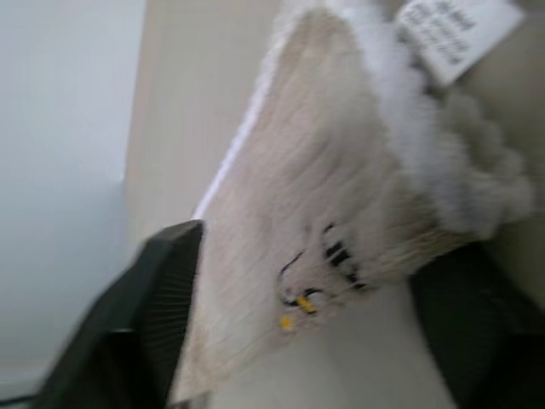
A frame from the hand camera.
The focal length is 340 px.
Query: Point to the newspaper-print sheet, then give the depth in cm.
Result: not in this picture
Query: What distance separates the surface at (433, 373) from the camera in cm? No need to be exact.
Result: roughly 8 centimeters
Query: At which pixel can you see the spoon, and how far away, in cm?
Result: spoon not visible
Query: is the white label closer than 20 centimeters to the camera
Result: yes
